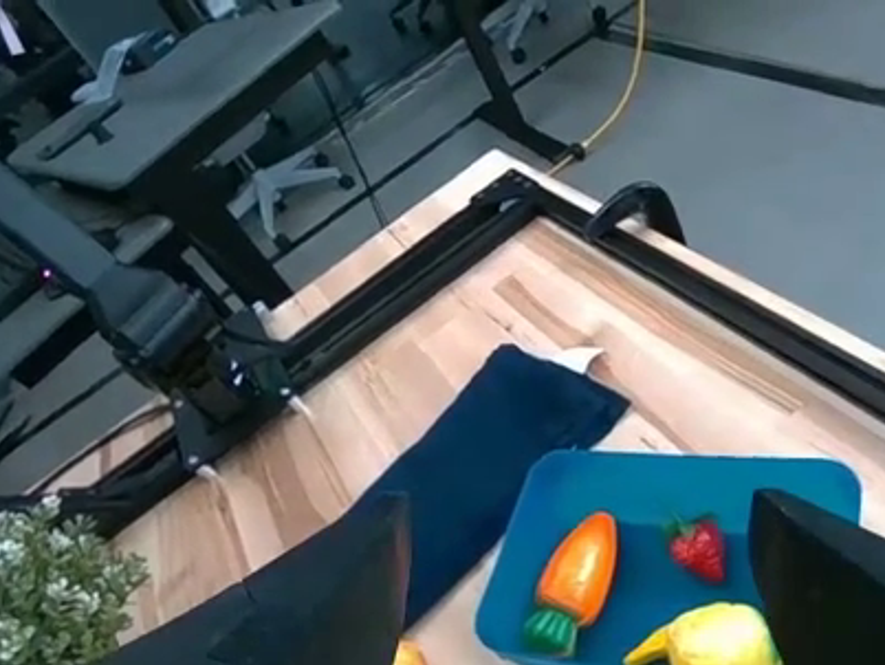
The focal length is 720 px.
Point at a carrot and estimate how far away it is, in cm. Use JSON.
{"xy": [577, 580], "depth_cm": 41.2}
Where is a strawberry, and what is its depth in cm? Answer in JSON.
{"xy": [694, 536], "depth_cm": 40.3}
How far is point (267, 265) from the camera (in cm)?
110.2
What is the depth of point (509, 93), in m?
2.776
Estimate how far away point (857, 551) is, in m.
0.082
